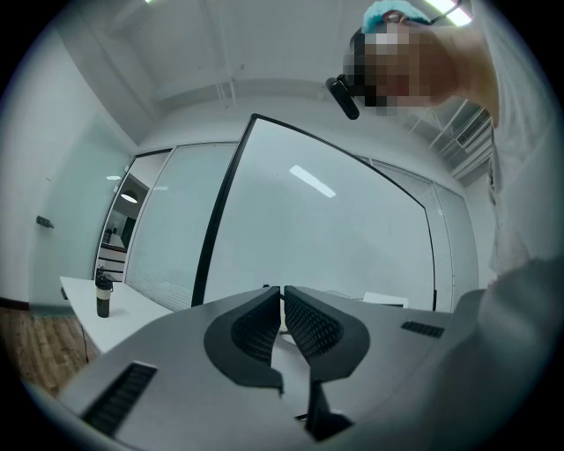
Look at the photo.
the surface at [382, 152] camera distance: 1.2 metres
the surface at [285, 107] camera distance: 1.5 metres
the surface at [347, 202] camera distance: 0.4 metres
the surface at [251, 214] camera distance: 0.3 metres
